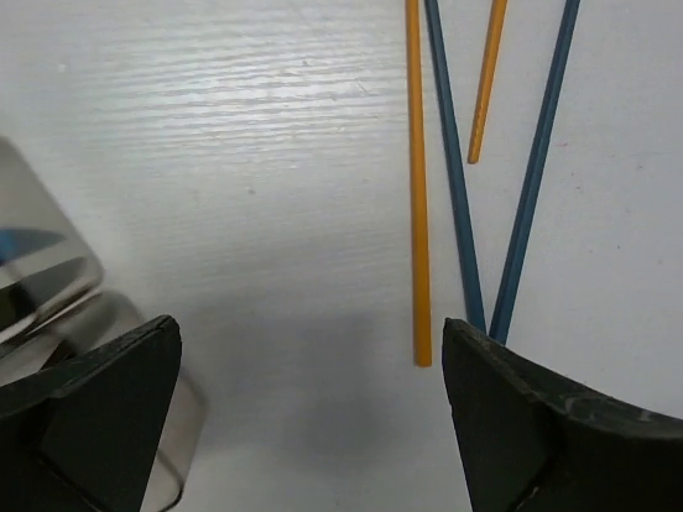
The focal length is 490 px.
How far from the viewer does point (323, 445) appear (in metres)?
0.235

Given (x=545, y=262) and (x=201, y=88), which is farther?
(x=545, y=262)

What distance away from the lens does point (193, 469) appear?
0.229 metres

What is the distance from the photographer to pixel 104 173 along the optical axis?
203 mm

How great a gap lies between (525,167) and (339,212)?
87 mm

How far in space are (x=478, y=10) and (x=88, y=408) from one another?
209mm

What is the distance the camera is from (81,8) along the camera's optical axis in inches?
7.55

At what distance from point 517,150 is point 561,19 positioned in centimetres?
5.8

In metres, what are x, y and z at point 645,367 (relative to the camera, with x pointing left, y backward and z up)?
(-0.155, -0.249, -0.057)

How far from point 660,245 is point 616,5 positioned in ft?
0.367

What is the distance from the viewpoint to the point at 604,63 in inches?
8.72

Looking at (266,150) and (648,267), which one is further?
(648,267)

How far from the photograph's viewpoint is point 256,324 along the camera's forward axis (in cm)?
22.1

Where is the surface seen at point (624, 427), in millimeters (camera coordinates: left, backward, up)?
(-39, -67, -24)

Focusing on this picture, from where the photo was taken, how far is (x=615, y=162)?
0.230 meters

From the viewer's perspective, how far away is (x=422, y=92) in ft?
0.701

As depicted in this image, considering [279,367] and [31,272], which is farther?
[279,367]

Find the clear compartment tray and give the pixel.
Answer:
[14,257]
